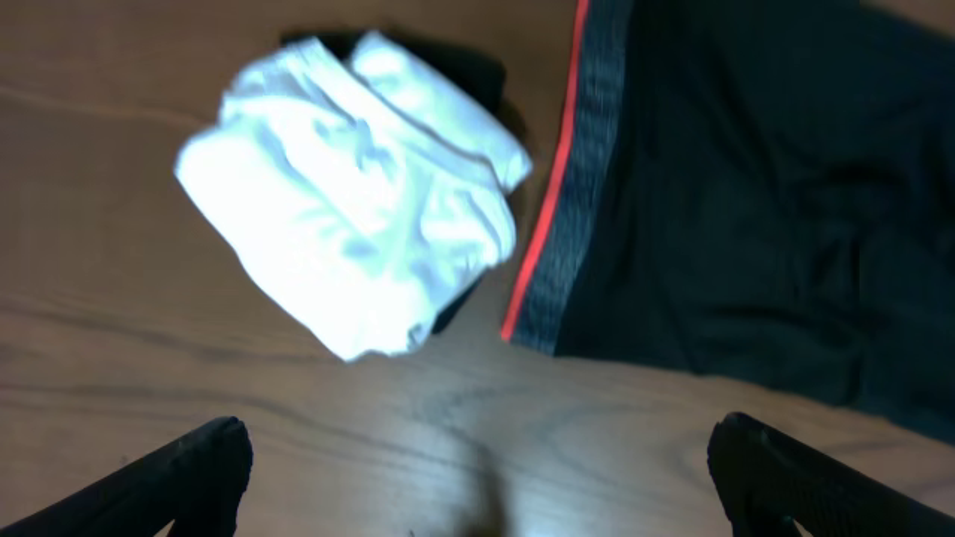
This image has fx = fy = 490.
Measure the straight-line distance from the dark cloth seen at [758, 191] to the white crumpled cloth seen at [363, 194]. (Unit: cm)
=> 31.4 cm
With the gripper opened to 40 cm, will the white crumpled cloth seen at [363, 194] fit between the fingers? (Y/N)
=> Y
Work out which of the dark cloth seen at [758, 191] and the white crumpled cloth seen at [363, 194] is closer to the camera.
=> The white crumpled cloth
